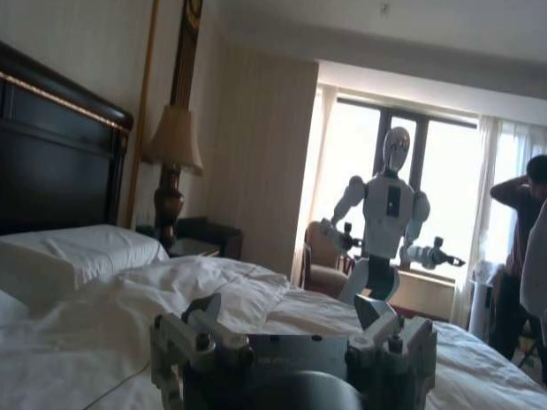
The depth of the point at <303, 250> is 3.603 metres.
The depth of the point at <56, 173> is 1.340 metres.
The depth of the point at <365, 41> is 3.327 metres.
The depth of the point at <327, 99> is 4.475 metres.
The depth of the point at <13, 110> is 1.112 metres.
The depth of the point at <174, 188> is 2.098 metres.
